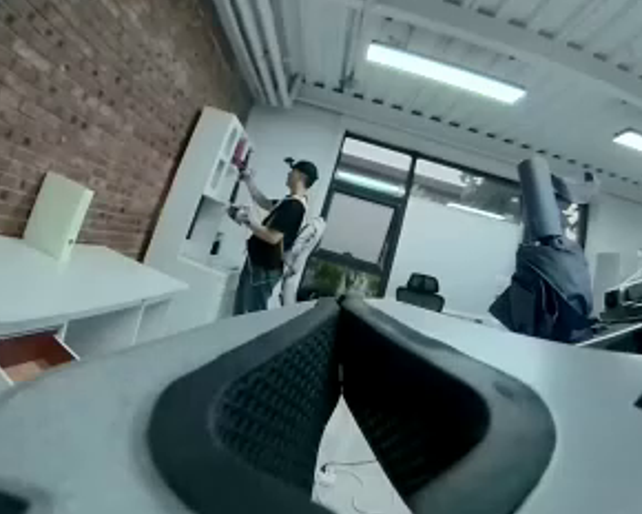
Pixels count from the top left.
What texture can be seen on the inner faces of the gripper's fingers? A bumpy, grid-like texture
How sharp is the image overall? It is fairly soft and low in detail, with slightly blurry edges.
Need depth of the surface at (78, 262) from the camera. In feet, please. 4.6 ft
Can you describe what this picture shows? A tilted view of an office-like room where a person in a cap stands at a tall white shelf, with white desks around and black gripper fingers in the foreground.
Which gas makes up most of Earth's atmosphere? Nitrogen
